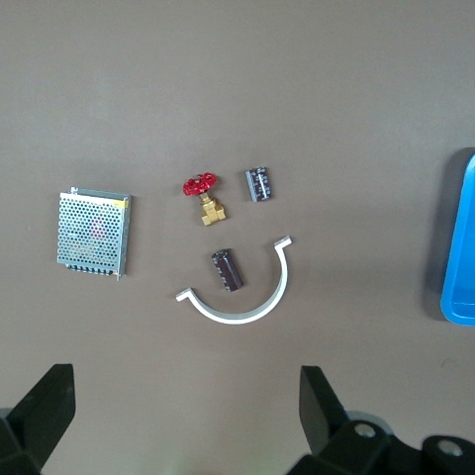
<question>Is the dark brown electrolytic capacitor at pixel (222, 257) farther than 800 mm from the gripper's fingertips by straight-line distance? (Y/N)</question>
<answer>N</answer>
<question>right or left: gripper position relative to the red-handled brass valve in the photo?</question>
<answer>left</answer>
